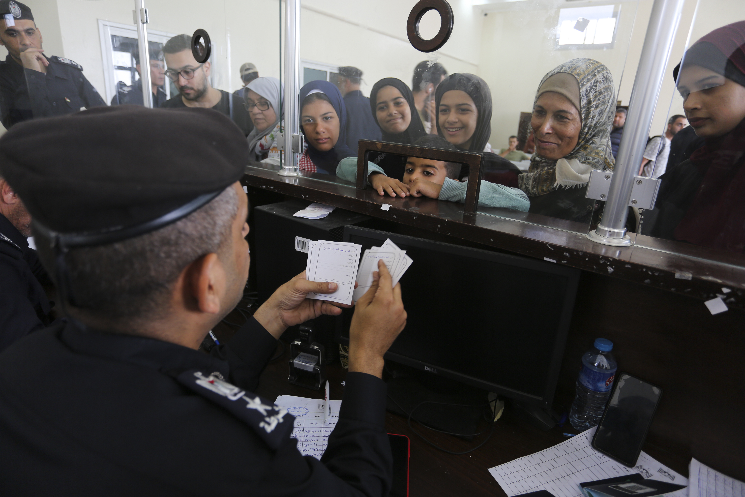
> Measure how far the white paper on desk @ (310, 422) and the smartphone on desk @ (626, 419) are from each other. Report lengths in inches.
23.2
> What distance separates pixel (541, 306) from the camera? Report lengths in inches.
33.5
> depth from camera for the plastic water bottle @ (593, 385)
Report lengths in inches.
35.4
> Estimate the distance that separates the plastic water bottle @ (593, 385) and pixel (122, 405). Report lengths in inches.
31.4
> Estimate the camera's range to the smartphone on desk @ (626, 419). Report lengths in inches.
34.3
